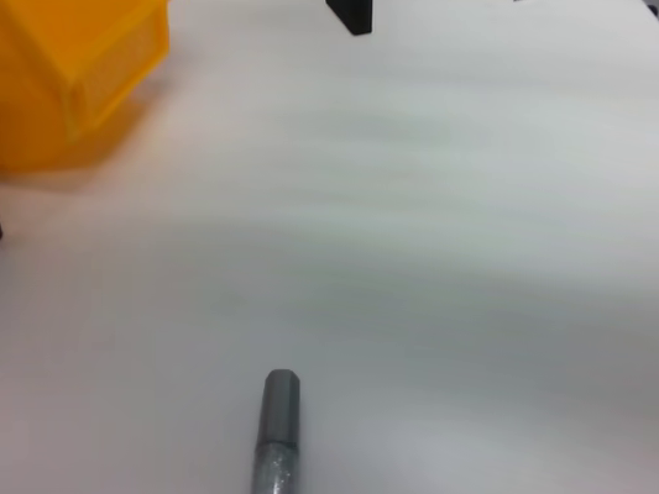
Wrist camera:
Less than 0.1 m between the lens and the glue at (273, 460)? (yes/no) No
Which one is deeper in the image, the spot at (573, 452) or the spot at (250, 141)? The spot at (250, 141) is the farther one.
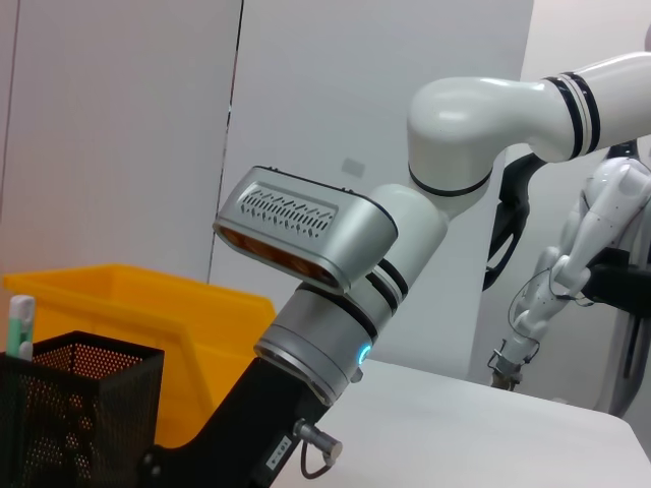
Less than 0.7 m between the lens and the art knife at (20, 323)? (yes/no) Yes
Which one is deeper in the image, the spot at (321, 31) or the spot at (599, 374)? The spot at (599, 374) is the farther one.
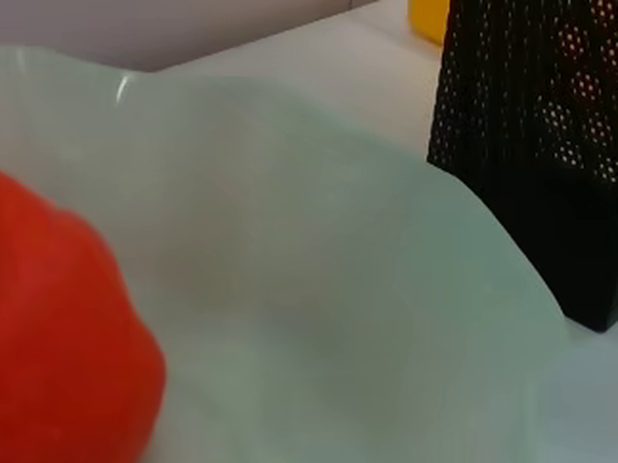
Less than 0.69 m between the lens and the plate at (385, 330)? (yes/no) Yes
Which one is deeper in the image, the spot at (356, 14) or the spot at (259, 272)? The spot at (356, 14) is the farther one.
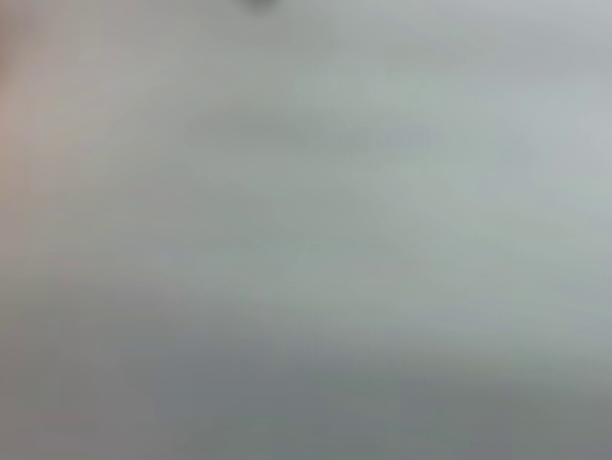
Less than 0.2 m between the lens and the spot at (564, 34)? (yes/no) No
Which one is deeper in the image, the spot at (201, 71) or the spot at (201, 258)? The spot at (201, 71) is the farther one.
